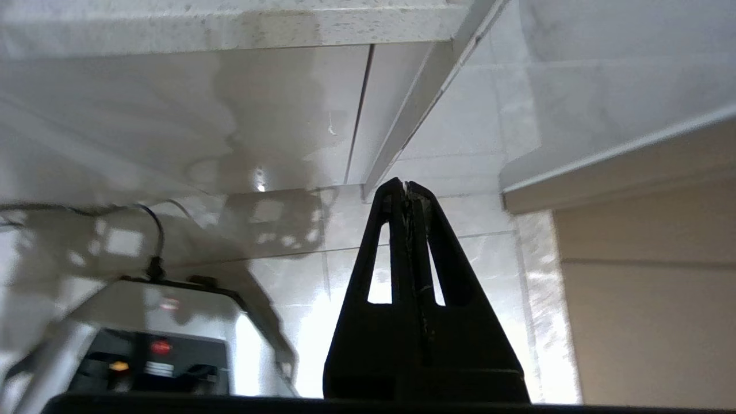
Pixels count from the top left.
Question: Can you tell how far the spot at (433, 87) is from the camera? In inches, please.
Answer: Approximately 13.0 in.

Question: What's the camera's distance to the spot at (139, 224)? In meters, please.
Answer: Approximately 0.970 m.

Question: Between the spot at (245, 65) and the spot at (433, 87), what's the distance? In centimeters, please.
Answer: Approximately 16.0 cm.

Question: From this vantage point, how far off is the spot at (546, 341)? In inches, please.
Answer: Approximately 39.5 in.

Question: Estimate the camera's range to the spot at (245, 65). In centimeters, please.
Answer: Approximately 29.2 cm.

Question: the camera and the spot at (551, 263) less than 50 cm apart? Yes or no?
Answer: No.

